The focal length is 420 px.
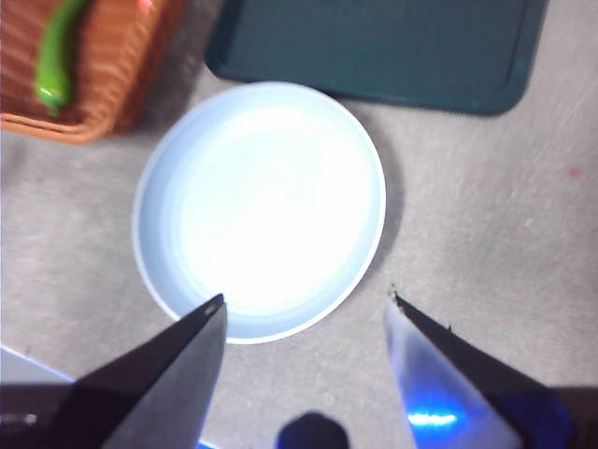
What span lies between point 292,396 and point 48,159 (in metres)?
0.33

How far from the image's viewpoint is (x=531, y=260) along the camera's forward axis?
0.28 meters

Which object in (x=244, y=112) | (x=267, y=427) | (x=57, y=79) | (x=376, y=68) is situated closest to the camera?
(x=267, y=427)

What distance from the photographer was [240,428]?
30.4cm

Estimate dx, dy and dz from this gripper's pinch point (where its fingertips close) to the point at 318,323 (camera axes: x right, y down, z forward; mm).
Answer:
(9, 47, 172)

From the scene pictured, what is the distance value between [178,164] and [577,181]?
0.30m

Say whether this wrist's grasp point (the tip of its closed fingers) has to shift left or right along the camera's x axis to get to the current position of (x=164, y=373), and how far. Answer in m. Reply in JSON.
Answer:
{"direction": "left", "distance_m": 0.028}

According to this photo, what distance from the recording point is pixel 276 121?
13.88 inches

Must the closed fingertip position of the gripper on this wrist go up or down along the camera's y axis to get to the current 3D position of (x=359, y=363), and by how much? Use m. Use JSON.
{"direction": "down", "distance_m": 0.071}

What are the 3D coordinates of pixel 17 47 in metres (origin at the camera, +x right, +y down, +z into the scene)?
(-0.287, -0.175, 0.417)

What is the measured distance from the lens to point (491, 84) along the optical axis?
30.5 cm

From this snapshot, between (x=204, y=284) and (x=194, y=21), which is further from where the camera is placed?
(x=194, y=21)

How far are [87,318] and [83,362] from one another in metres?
0.04

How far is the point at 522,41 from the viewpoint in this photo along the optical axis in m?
0.30

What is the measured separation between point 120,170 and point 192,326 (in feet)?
1.07

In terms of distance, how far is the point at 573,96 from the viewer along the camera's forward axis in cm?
29.2

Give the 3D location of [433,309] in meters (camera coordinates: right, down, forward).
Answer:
(0.086, 0.058, 0.286)

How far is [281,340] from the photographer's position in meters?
0.31

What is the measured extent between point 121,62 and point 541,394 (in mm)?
357

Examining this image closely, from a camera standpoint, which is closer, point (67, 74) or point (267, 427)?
point (267, 427)

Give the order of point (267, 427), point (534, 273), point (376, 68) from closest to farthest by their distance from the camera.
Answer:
1. point (534, 273)
2. point (267, 427)
3. point (376, 68)

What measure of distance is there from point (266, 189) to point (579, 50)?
24.8 centimetres

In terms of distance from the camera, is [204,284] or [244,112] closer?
[204,284]

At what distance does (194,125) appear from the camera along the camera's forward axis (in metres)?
0.36

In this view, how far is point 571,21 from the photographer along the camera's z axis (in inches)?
11.97

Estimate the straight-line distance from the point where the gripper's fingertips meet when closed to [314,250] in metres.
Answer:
0.18

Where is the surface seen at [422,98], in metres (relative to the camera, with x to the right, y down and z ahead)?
(0.087, -0.093, 0.316)
